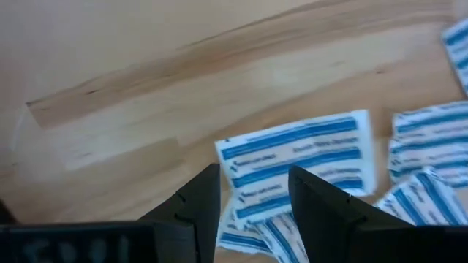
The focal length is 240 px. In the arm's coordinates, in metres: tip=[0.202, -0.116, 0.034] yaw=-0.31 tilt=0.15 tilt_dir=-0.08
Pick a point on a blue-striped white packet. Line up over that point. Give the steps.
Blue-striped white packet: at (429, 141)
Where the gripper would land: (246, 150)
Error right in the image ≈ 0.113 m
Error up in the image ≈ 0.002 m
Image right, in the arm's axes = (cos(yaw), sin(yaw)) = (cos(-0.31), sin(-0.31)) = (0.952, -0.305)
Image up, in the arm's axes = (-sin(yaw), cos(yaw)) = (0.305, 0.952)
Move = error right * image right + error up * image up = 0.113 * (0.952, -0.305) + 0.002 * (0.305, 0.952) = (0.108, -0.033) m
Target = tip + move = (0.202, -0.116) + (0.108, -0.033) = (0.310, -0.149) m
Length of the move = sqrt(0.108^2 + (-0.033)^2) = 0.113 m
Already lined up (within 0.02 m)? 0.113 >= 0.02, so no
